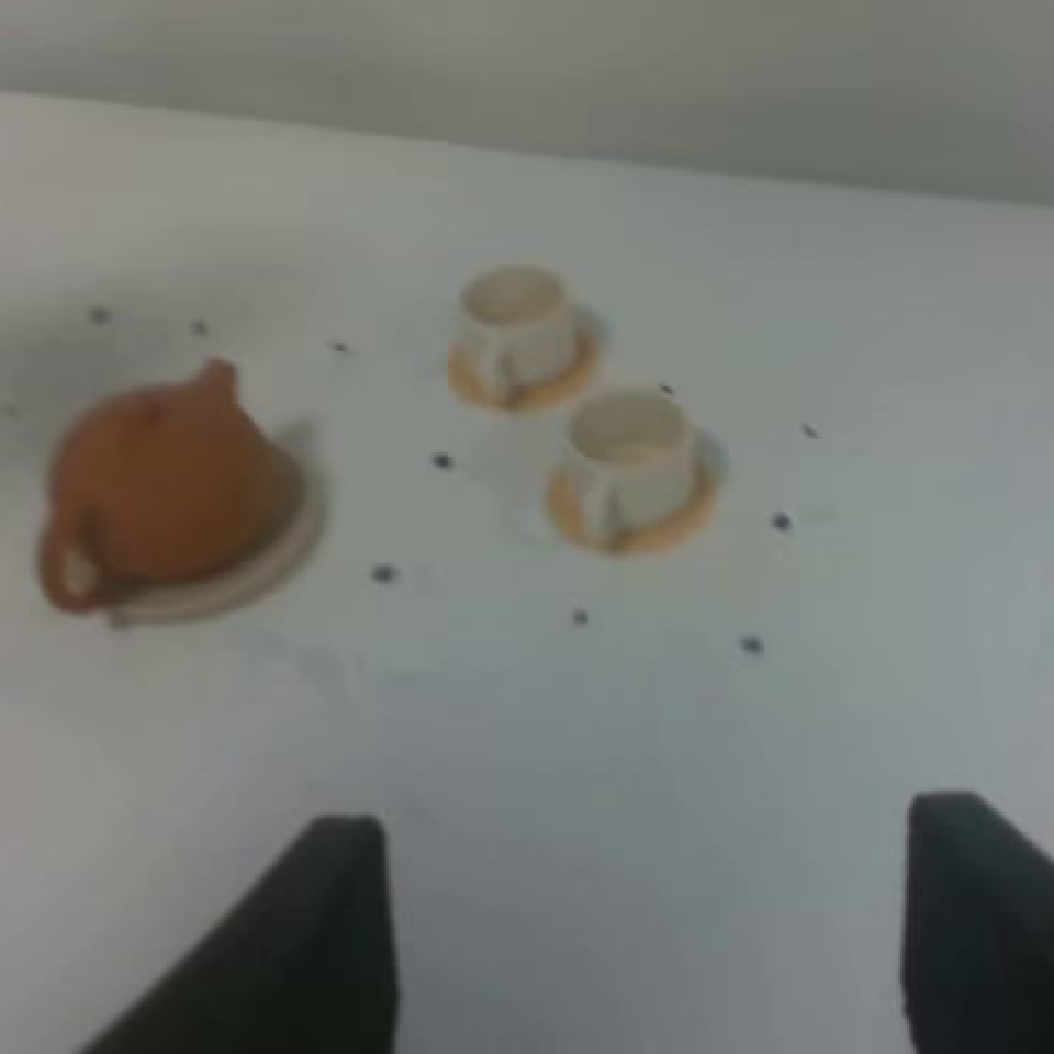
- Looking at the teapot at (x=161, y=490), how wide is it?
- 10.1 cm
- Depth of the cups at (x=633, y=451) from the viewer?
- 58.0 cm
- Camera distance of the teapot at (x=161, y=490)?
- 52.1 cm
